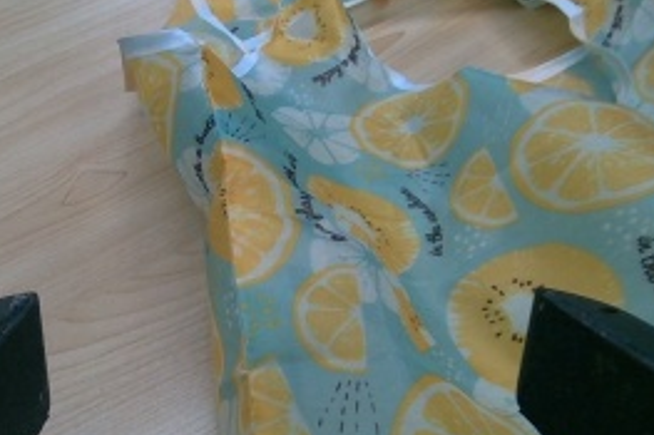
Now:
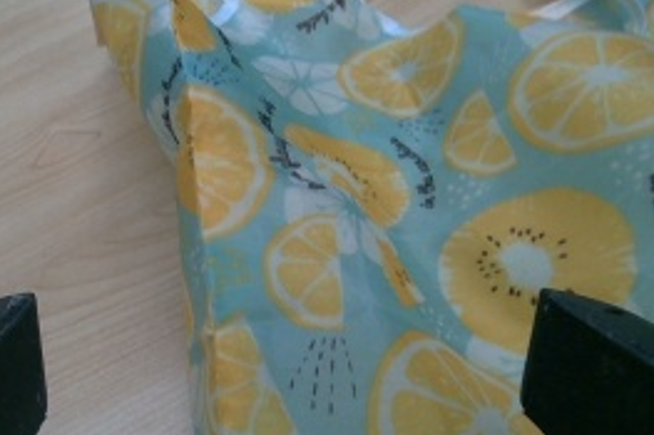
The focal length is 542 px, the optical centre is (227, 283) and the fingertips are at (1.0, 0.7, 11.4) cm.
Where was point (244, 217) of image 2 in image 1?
[274, 266]
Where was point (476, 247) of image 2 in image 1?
[481, 295]
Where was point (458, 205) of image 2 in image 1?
[465, 254]
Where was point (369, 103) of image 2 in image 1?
[380, 154]
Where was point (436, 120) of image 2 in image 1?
[443, 173]
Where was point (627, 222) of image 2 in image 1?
[618, 279]
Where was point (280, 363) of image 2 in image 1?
[309, 402]
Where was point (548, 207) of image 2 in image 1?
[546, 261]
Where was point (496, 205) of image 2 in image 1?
[499, 256]
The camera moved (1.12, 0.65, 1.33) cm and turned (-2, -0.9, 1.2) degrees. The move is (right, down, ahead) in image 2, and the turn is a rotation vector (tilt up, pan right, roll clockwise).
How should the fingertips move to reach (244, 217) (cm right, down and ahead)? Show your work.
Match in image 1: (274, 266)
Lens distortion: small
Without the rotation = (274, 266) rotated by (2, 0.9, -1.2) degrees = (282, 246)
Shift in x = 282 - 244 = 38 px
Pixels from centre = 282 - 227 = 55 px
Depth = (focal length * move right - pixels from centre * move ahead) / shift = (542 * 1.12 - 55 * 1.33) / 38 = (607.04 - 73.15) / 38 = 533.89 / 38 = 14.0 cm
Right of the camera = (x - centre x) * depth / focal length = (244 - 227) * 14.0 / 542 = 0.4 cm
Down from the camera = (y - centre y) * depth / focal length = (217 - 283) * 14.0 / 542 = -1.7 cm
Offset = (right, down, depth) - fingertips = (0.4, -1.7, 14.0) - (1.0, 0.7, 11.4) = (-0.6, -2.4, 2.6) cm
Would the fingertips close on that exact spot? no
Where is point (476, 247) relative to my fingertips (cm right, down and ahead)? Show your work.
Match in image 1: (481, 295)
Lens distortion: small
Without the rotation = (481, 295) rotated by (2, 0.9, -1.2) degrees = (491, 271)
Shift in y = 271 - 247 = 24 px
Pixels from centre = 271 - 283 = -12 px
Depth = (focal length * move down - pixels from centre * move ahead) / shift = (542 * 0.65 - (-12) * 1.33) / 24 = (352.3 - (-15.96)) / 24 = 368.26 / 24 = 15.3 cm
Right of the camera = (x - centre x) * depth / focal length = (476 - 227) * 15.3 / 542 = 7.0 cm
Down from the camera = (y - centre y) * depth / focal length = (247 - 283) * 15.3 / 542 = -1.0 cm
Offset = (right, down, depth) - fingertips = (7.0, -1.0, 15.3) - (1.0, 0.7, 11.4) = (6.0, -1.7, 3.9) cm
Would the fingertips close on that exact spot? no
